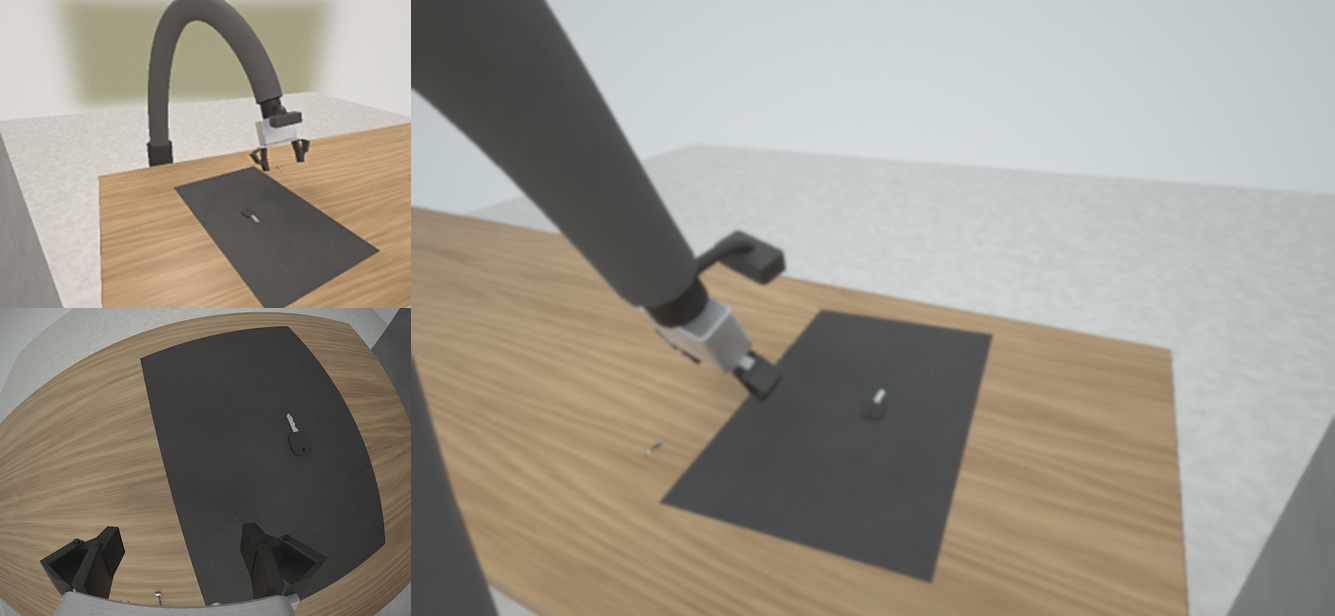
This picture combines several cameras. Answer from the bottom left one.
the bolt located at (159, 599) depth from viewpoint - 0.16 m
the key located at (298, 439) depth from viewpoint - 0.17 m
L/R of the key located at (298, 439) w.r.t. gripper - Right
alignment offset from the gripper's centerline to the bolt located at (159, 599) - 0.03 m left, 0.11 m down
